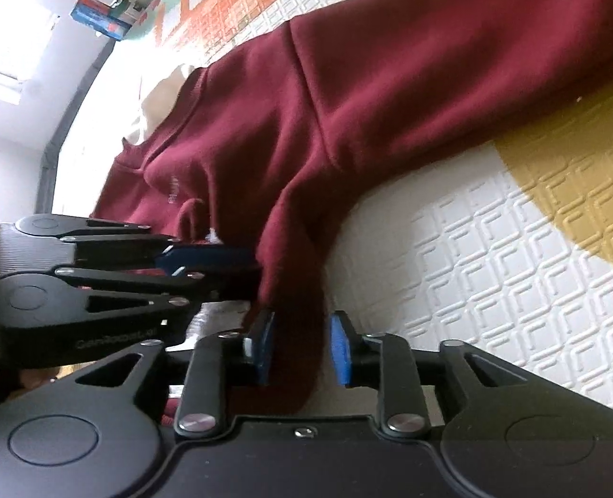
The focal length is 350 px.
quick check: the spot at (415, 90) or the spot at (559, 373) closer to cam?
The spot at (559, 373) is closer to the camera.
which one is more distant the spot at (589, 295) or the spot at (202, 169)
The more distant is the spot at (202, 169).
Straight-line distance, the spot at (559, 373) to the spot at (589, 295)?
My estimate is 3.2 centimetres.
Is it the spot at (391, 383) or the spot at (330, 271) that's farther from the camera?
The spot at (330, 271) is the more distant one.
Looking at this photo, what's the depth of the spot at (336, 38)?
It's 16.8 centimetres away.
